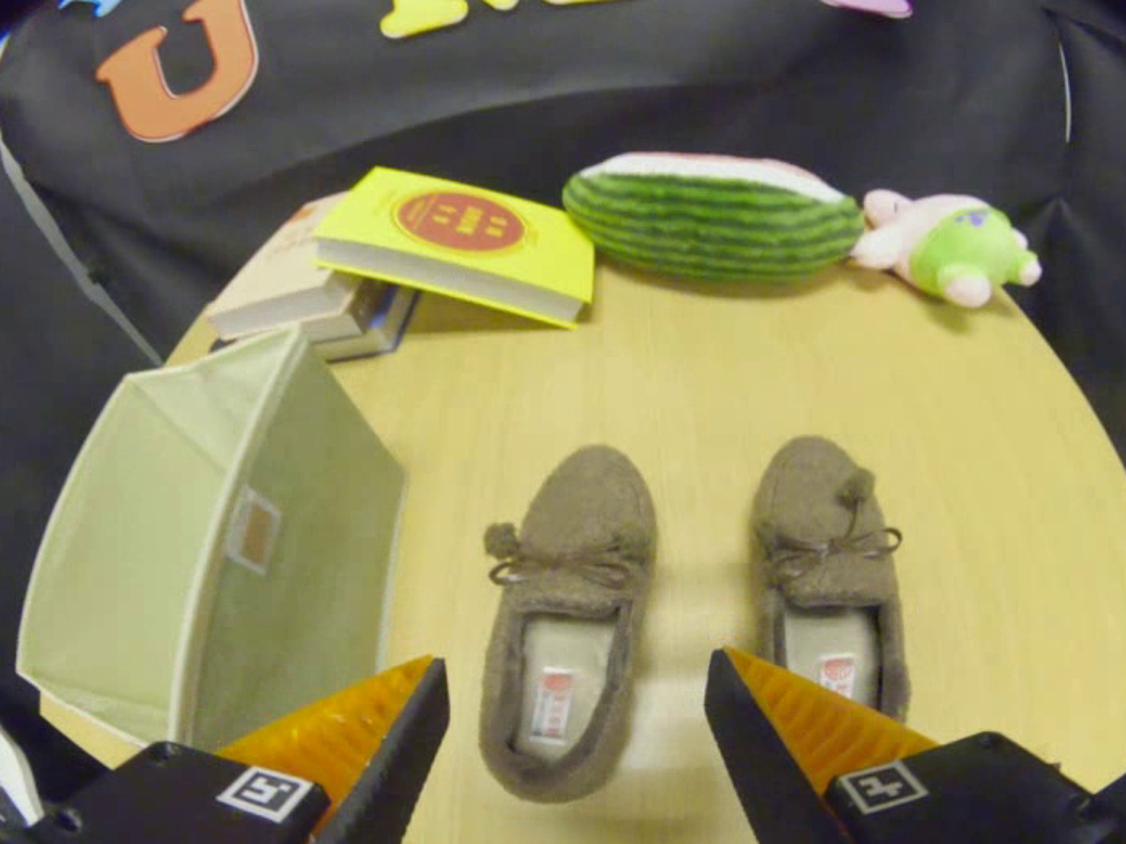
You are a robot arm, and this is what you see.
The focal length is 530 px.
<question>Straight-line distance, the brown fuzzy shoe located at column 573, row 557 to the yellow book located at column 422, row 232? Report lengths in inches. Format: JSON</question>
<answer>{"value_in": 14.8}</answer>
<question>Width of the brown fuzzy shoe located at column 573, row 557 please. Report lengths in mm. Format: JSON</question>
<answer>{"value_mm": 68}</answer>
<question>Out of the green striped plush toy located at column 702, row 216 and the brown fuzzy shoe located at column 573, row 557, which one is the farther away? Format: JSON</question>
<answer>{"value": "green striped plush toy"}</answer>
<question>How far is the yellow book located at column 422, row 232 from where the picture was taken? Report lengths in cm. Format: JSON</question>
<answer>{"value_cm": 43.3}</answer>
